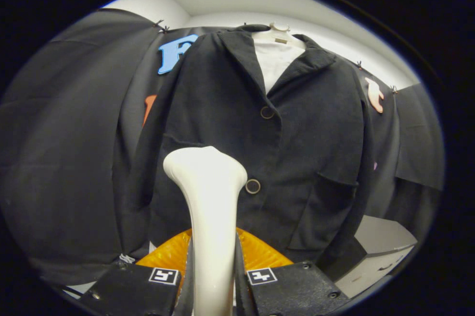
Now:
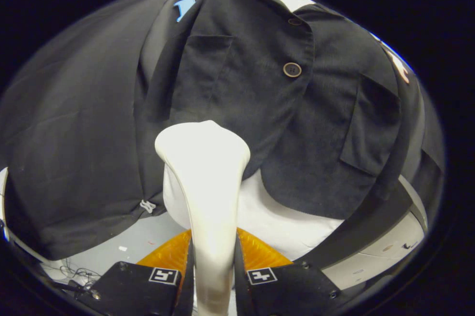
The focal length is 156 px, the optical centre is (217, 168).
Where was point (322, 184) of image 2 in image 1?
hidden
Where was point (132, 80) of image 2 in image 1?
[112, 142]
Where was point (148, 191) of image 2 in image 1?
[127, 247]
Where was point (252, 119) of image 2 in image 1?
hidden
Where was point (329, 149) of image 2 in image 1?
[283, 243]
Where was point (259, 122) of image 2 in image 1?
hidden
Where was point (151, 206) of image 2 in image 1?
[129, 259]
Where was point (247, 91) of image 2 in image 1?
hidden
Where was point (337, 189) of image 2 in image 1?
hidden
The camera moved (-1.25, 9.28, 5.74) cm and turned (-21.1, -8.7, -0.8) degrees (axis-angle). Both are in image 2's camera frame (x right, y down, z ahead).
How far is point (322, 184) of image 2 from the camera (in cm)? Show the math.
Same point in image 1: hidden, so can't triangulate
Depth ≈ 18.9 cm
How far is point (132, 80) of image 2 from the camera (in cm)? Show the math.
Same point in image 1: (112, 142)
Lens distortion: too large to triangulate
Depth ≈ 51.2 cm
